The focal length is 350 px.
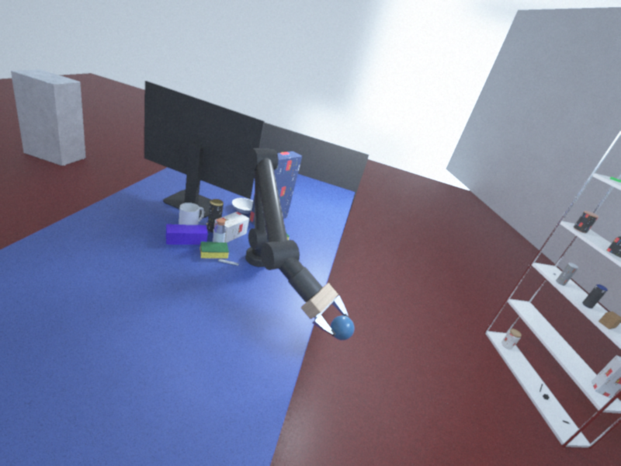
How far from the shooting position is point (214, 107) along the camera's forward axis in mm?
1382

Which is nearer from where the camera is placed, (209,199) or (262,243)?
(262,243)

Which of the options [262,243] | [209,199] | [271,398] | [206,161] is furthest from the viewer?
[209,199]

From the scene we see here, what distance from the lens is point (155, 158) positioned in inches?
61.91

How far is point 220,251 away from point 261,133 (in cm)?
47.4

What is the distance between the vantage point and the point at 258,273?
1.297 m

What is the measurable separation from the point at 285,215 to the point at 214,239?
43.7 centimetres

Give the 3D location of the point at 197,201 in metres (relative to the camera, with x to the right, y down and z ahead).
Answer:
(-0.505, -0.141, 1.584)

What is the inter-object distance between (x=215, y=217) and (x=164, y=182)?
1.595 ft

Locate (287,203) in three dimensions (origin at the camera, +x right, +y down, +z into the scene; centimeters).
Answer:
(-10.8, -13.7, 166.3)

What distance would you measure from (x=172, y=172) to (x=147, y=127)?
0.346 meters

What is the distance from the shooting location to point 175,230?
131.5cm

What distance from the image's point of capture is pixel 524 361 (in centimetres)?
236.5

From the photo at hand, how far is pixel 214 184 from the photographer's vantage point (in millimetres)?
1528

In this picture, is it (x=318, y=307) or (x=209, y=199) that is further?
(x=209, y=199)

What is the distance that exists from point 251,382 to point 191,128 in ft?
3.392

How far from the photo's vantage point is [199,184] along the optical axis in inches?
60.75

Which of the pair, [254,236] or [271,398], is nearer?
[271,398]

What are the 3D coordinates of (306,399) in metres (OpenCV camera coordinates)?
(-0.021, 0.821, 1.747)

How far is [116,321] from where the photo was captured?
969 mm

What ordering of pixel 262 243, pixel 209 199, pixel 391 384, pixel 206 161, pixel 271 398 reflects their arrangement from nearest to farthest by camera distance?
pixel 271 398, pixel 262 243, pixel 206 161, pixel 209 199, pixel 391 384

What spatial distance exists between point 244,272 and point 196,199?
0.487 m

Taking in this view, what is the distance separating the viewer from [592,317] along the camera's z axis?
1.843 metres
